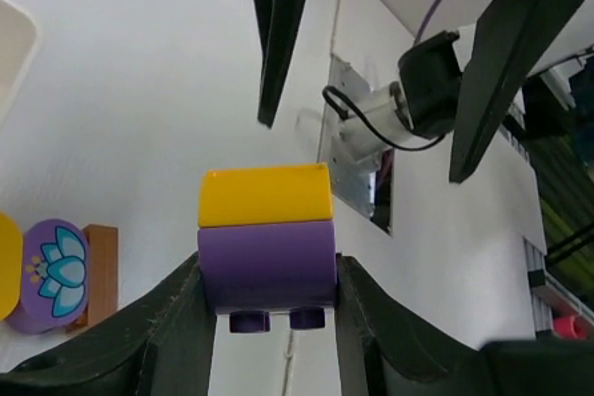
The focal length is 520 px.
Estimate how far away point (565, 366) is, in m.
0.033
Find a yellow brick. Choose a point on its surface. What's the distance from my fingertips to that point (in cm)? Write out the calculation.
Where the fingertips would meet: pixel (274, 265), depth ≈ 14.9 cm
Yellow brick: pixel (273, 194), depth ≈ 12.2 cm
Forward = object depth - fingertip depth = 12.2 - 14.9 = -2.7 cm
Right of the fingertips ≈ 0.1 cm
Down from the fingertips ≈ -2.0 cm
Total distance = √(forward² + right² + down²) = √((-2.7)² + 0.1² + (-2.0)²) = 3.4 cm
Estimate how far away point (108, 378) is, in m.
0.066
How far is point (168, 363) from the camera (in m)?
0.093
